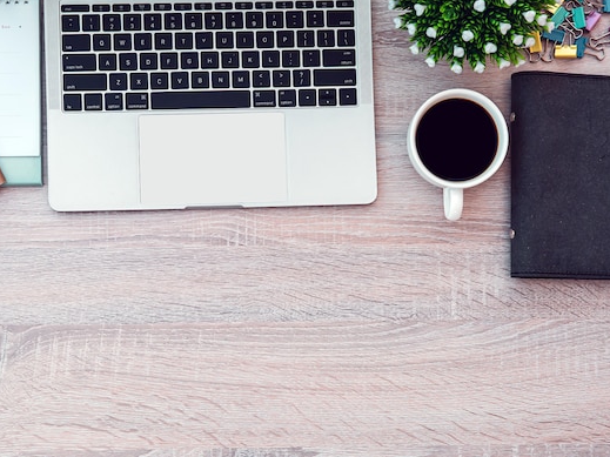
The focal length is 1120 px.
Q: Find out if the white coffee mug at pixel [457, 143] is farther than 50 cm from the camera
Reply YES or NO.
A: YES
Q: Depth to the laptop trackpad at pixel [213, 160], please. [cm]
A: The depth is 104.1 cm.
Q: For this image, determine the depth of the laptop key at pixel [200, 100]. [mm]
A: 1038 mm.
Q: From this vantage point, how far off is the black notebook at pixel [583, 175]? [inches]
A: I'd estimate 41.3 in.
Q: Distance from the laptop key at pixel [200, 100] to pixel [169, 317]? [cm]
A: 20.4 cm
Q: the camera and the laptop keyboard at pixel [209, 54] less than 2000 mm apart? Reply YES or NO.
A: YES
